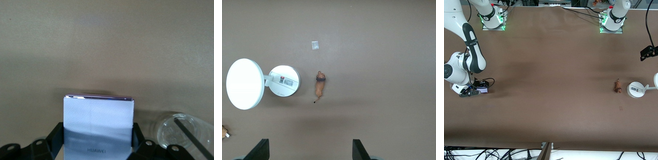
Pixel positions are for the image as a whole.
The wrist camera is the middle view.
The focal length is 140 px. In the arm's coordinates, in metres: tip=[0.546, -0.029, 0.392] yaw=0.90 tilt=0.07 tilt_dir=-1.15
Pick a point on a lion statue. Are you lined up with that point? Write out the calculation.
Lion statue: at (319, 85)
Where the gripper would land: (320, 91)
Offset right in the image ~ -0.002 m
Offset up in the image ~ 0.022 m
Image right, in the arm's axes = (cos(yaw), sin(yaw)) = (cos(0.90), sin(0.90)) = (0.622, 0.783)
Image up, in the arm's axes = (-sin(yaw), cos(yaw)) = (-0.783, 0.622)
Move = offset right * image right + offset up * image up = -0.002 * (0.622, 0.783) + 0.022 * (-0.783, 0.622) = (-0.018, 0.012) m
New position = tip + move = (0.546, -0.029) + (-0.018, 0.012) = (0.528, -0.017) m
Length of the move = sqrt((-0.018)**2 + 0.012**2) = 0.022 m
Lined up (within 0.02 m)? 0.022 >= 0.02, so no
